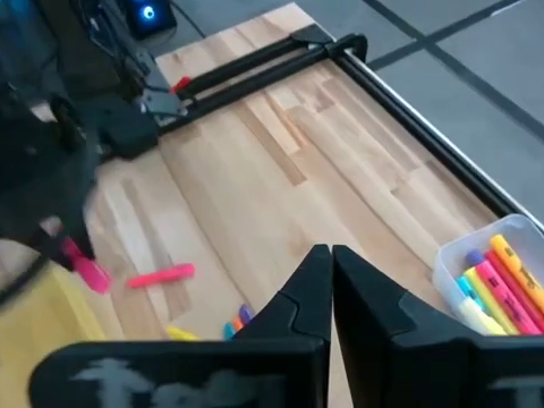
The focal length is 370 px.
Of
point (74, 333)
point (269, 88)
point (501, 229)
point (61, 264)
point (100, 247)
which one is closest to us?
point (61, 264)

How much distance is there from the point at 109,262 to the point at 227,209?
6.69 inches

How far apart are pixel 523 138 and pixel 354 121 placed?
1.379 metres

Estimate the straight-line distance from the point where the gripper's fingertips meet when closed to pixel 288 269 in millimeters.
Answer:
376

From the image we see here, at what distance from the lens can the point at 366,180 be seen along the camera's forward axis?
533mm

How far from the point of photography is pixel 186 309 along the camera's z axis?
0.465 meters

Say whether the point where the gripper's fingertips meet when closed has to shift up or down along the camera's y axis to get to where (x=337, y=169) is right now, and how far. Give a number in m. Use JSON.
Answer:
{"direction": "up", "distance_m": 0.070}

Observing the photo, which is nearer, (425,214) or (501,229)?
(501,229)

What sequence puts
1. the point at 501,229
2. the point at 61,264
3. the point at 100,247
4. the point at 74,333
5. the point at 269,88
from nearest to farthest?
the point at 61,264 → the point at 501,229 → the point at 74,333 → the point at 100,247 → the point at 269,88

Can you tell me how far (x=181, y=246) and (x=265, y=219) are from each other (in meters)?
0.119

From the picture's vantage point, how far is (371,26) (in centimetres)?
203.3

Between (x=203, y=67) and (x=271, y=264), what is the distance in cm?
40.2

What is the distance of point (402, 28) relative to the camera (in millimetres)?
1998

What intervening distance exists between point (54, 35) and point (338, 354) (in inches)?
19.30

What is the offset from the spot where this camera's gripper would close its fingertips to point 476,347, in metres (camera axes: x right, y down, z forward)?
(0.002, -0.003, -0.071)

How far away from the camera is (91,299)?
19.08 inches

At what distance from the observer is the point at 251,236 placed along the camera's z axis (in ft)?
1.663

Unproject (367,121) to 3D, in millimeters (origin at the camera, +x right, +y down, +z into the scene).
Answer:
(156, -134, 589)

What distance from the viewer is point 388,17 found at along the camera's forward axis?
6.766 ft

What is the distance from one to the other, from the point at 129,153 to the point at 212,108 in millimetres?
150

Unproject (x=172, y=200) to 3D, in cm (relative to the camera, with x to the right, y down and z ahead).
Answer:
(-14.2, -0.6, 54.8)

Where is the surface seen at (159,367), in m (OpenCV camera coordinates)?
(-0.010, 0.015, 0.035)

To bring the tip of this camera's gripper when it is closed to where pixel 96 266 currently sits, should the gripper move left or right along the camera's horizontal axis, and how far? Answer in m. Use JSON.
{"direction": "left", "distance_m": 0.159}

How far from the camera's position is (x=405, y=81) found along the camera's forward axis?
1790 mm

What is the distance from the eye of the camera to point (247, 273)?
0.480 meters

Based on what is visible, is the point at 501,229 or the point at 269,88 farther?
the point at 269,88
